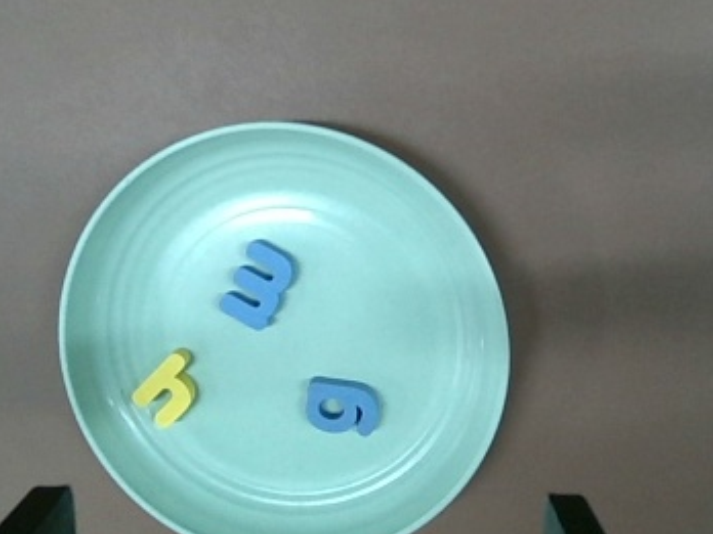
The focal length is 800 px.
Find the distance between the spot at pixel (x=369, y=258) and the camera.
1) 153 millimeters 2) 353 millimeters 3) 233 millimeters 4) 101 millimeters
Answer:
2
Estimate the camera's range to the spot at pixel (x=384, y=279).
1) 354 millimeters 2) 666 millimeters
Answer:
1
camera to the spot at pixel (x=388, y=25) distance pls
1) 175 millimeters 2) 338 millimeters 3) 46 millimeters 4) 90 millimeters
Answer:
2
